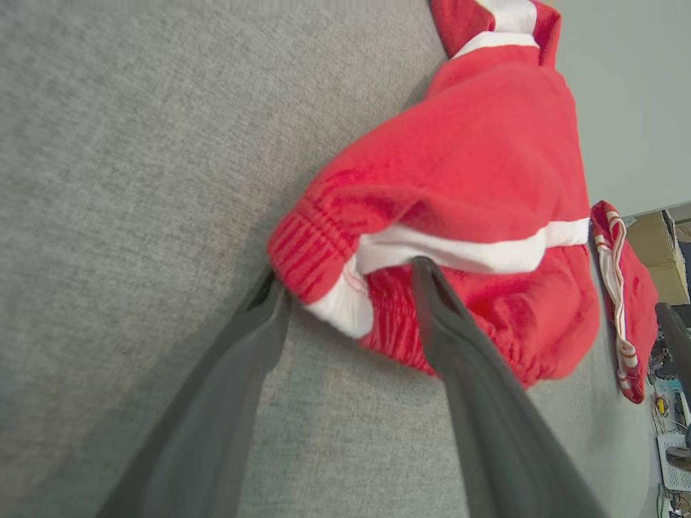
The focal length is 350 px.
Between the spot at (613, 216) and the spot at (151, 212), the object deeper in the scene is the spot at (613, 216).
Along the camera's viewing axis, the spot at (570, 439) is 23 centimeters out.
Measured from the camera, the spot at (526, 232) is 13 centimeters away.
